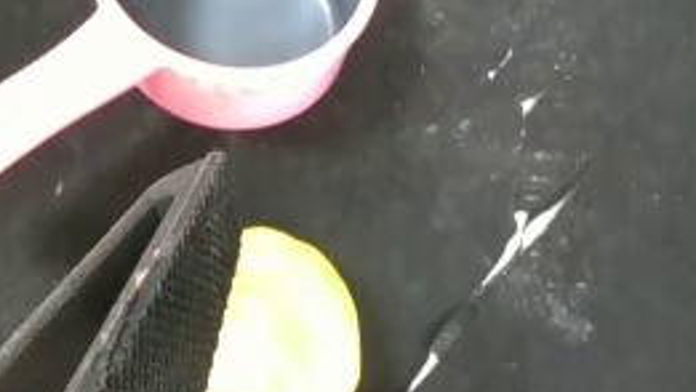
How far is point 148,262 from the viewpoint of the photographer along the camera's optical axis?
0.324 ft

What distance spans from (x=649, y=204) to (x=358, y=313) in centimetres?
12.6

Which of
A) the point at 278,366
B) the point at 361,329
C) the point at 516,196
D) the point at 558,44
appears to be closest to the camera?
the point at 278,366

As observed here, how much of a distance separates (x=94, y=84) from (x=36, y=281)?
0.237 ft

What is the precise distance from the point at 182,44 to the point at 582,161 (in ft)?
0.512

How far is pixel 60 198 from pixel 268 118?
0.071 m

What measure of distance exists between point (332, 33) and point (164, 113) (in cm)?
6.7

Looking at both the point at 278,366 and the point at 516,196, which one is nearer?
the point at 278,366

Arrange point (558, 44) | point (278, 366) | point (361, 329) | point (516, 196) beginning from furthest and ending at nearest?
1. point (558, 44)
2. point (516, 196)
3. point (361, 329)
4. point (278, 366)

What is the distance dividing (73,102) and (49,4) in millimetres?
80

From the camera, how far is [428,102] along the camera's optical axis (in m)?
0.329

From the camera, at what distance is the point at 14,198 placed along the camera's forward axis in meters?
0.295

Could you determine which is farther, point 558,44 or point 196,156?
point 558,44

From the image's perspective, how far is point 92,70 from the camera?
0.837 feet

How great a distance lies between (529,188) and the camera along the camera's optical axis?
0.326m

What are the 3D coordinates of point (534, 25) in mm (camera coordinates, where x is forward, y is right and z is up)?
(348, 77, 70)

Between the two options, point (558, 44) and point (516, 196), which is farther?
point (558, 44)

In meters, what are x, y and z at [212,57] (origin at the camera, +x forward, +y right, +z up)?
(0.320, -0.047, 0.049)

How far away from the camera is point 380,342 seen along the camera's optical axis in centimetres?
30.0

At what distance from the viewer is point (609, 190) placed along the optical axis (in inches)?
13.05

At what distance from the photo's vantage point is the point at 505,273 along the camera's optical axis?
314 millimetres

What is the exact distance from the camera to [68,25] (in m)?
0.315

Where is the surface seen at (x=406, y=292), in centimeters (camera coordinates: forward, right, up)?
(30.7, 2.2, -3.4)
